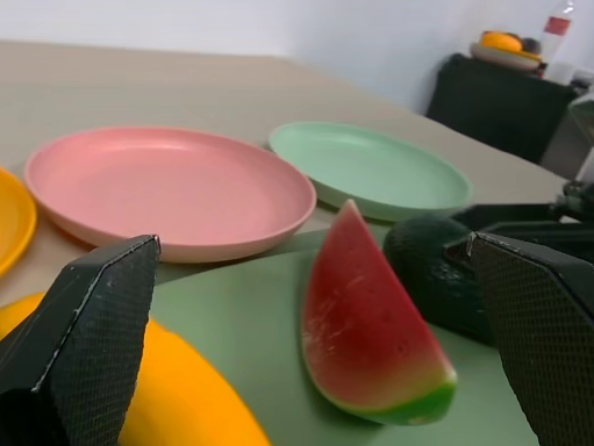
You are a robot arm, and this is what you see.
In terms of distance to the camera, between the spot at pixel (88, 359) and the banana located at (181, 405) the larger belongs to the banana located at (181, 405).
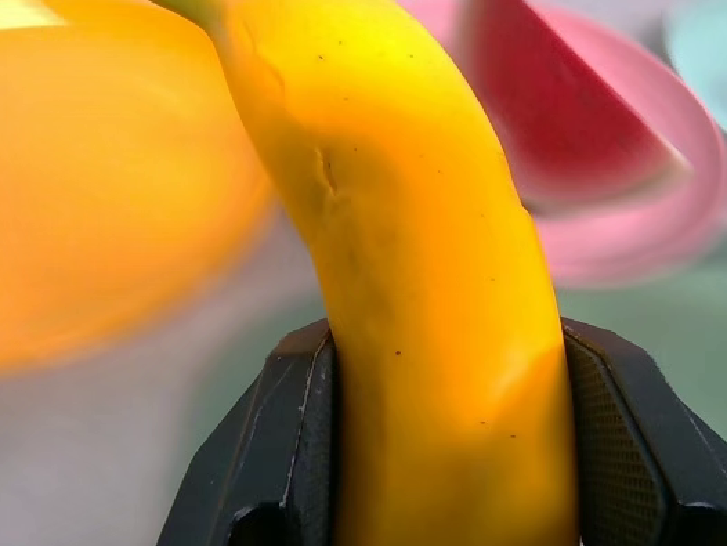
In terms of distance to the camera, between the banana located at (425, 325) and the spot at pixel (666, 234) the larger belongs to the spot at pixel (666, 234).
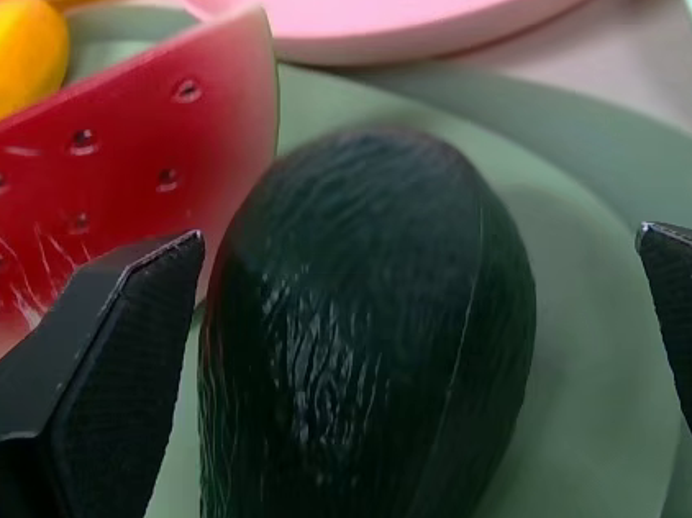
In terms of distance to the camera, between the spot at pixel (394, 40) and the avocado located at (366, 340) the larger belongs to the spot at pixel (394, 40).
